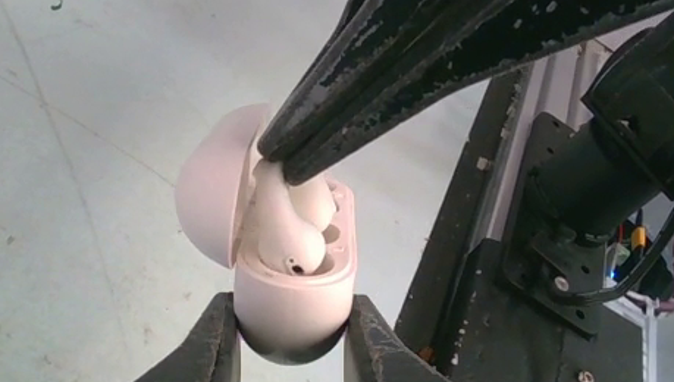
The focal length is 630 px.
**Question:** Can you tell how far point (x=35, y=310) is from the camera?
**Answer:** 24.2 centimetres

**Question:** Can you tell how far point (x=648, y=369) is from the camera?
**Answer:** 37.9 centimetres

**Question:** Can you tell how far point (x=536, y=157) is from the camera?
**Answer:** 46.1 centimetres

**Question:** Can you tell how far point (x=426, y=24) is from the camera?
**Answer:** 9.4 centimetres

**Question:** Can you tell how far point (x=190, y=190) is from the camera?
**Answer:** 11.7 centimetres

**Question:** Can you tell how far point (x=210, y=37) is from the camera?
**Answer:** 40.1 centimetres

